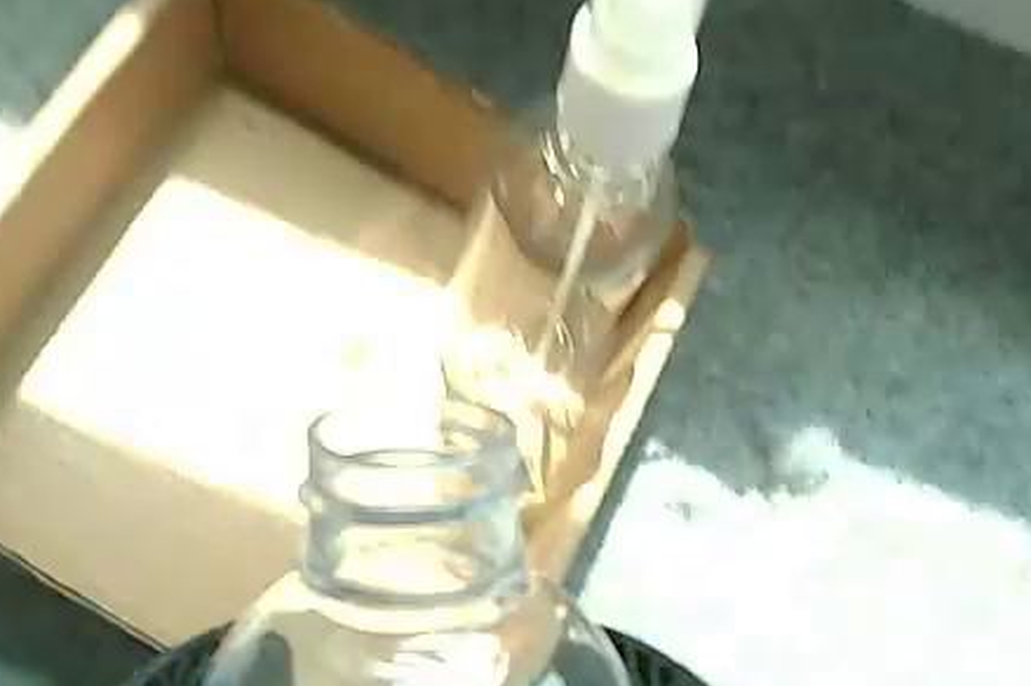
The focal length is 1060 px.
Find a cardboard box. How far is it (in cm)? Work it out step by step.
Location: (217, 247)
Opposite edges: (16, 558), (346, 19)
Size in the image = √((346 - 16)² + (558 - 19)²) = 632 px
Real size ≈ 15.9 cm
Distance = focal length · real size / size in the image = 1060 · 15.9 / 632 = 26.7 cm
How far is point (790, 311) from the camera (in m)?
0.322
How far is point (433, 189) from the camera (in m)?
0.304
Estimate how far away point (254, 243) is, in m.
0.292
